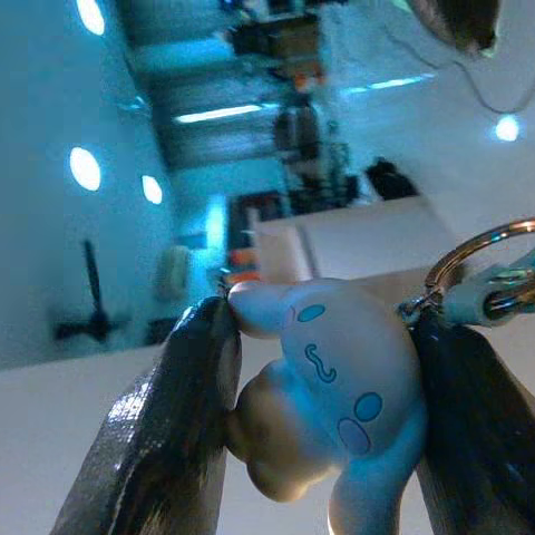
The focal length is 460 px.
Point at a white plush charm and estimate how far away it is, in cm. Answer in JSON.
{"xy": [338, 406], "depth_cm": 7.4}
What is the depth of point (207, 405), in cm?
6.8
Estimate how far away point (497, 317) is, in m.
0.08
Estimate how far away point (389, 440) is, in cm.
7.3
